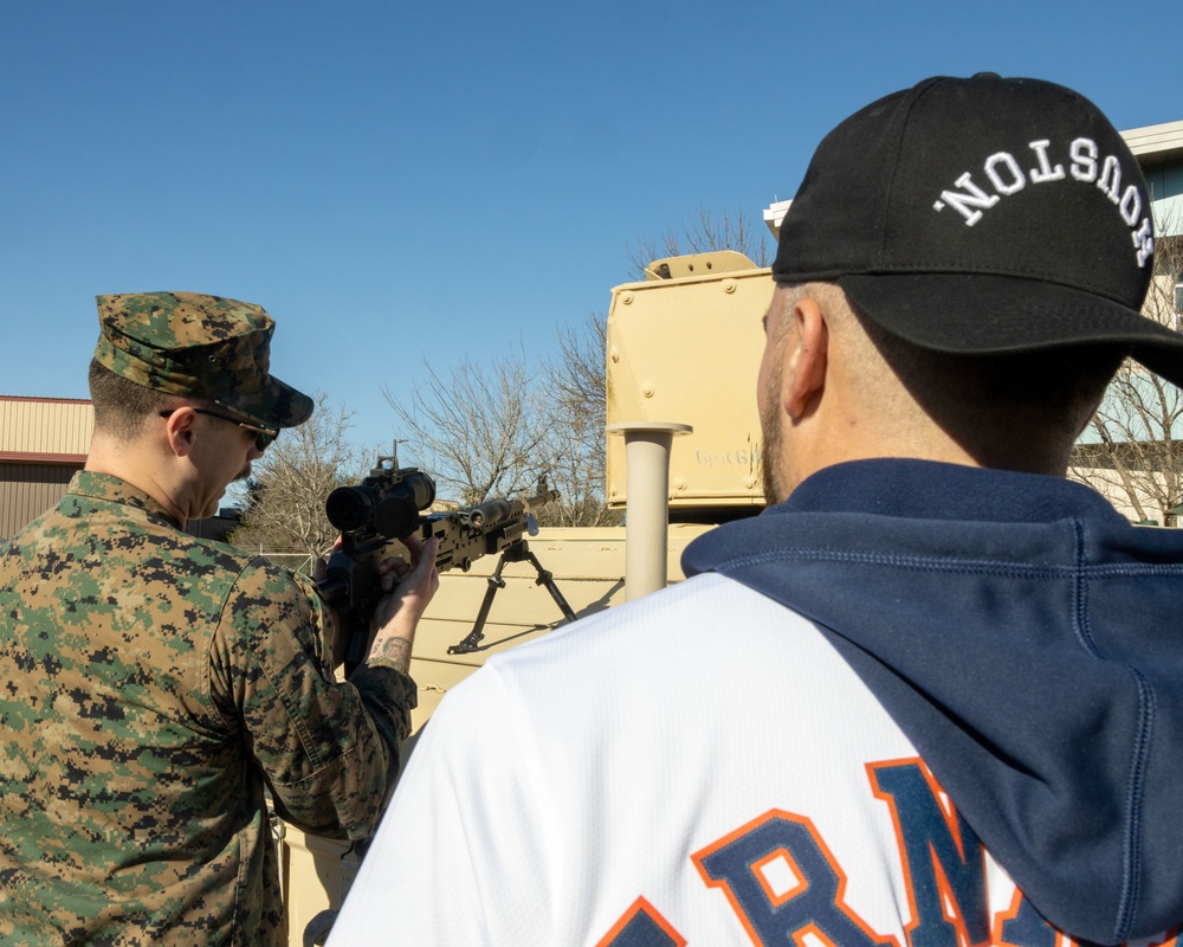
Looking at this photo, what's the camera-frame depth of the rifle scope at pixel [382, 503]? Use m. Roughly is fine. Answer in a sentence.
The rifle scope at pixel [382, 503] is at a depth of 1.82 meters.
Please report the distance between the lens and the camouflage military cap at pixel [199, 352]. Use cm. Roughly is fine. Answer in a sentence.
The depth of the camouflage military cap at pixel [199, 352] is 155 centimeters.
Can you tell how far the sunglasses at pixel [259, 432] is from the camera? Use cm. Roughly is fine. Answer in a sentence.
The sunglasses at pixel [259, 432] appears at a camera distance of 163 centimeters.
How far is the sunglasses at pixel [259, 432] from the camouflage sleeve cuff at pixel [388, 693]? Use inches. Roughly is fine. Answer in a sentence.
A string stretched from the sunglasses at pixel [259, 432] to the camouflage sleeve cuff at pixel [388, 693] would measure 13 inches.
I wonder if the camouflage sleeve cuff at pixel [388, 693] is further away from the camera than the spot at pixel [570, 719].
yes
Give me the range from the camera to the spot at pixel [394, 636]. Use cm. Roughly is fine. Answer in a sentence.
The distance between the lens and the spot at pixel [394, 636] is 173 centimeters.
